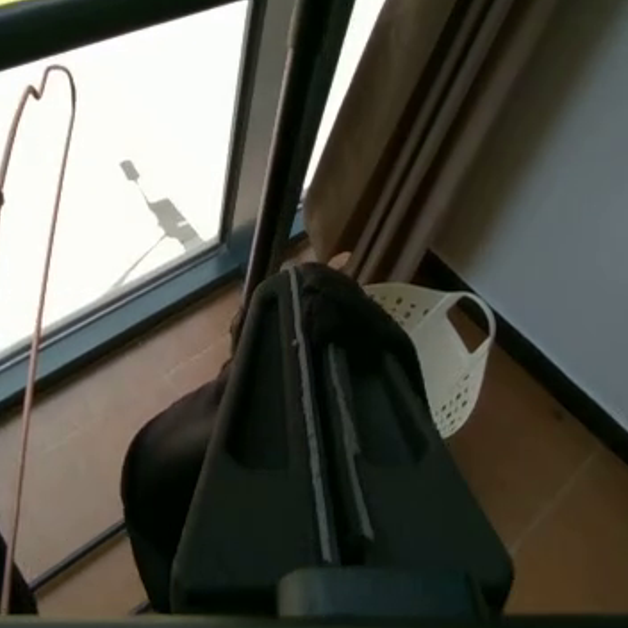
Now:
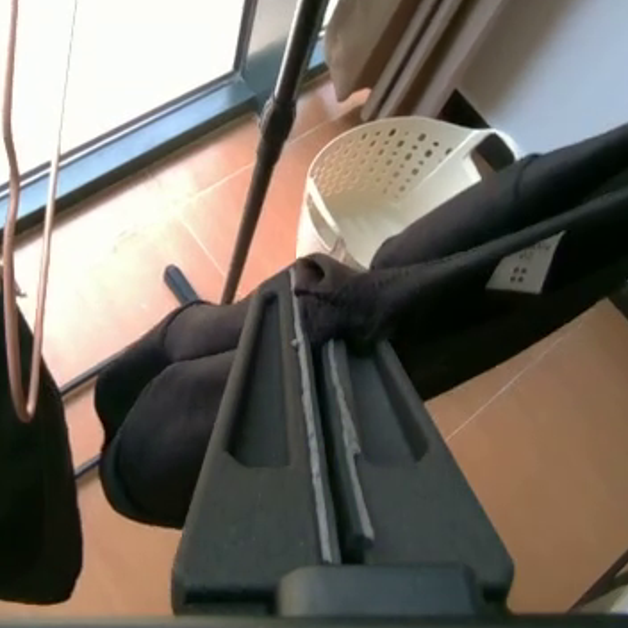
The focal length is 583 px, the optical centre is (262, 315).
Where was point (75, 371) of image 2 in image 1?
[60, 554]
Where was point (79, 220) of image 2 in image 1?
[63, 396]
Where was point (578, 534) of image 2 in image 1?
out of view
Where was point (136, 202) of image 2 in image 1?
[126, 372]
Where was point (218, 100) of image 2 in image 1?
[205, 272]
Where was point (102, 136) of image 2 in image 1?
[94, 311]
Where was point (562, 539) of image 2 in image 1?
out of view
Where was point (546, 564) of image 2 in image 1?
out of view
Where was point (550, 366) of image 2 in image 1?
[555, 522]
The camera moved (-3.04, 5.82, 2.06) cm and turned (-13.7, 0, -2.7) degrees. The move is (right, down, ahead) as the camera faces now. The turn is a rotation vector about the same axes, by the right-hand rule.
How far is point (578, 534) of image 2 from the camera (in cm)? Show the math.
Same point in image 1: out of view, so can't triangulate
Estimated depth ~ 125.8 cm
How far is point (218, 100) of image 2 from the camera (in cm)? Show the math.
Same point in image 1: (205, 272)
Lens distortion: small
With the camera's turn undone = (205, 272) rotated by (13.7, 0, 2.7) degrees = (208, 124)
Disparity in y = 124 - 100 = 24 px
Pixels from centre = 124 - 315 = -191 px
Depth = (focal length * move down - pixels from centre * move ahead) / disparity = (583 * 5.82 - (-191) * 2.06) / 24 = (3393.06 - (-393.46)) / 24 = 3786.52 / 24 = 157.8 cm
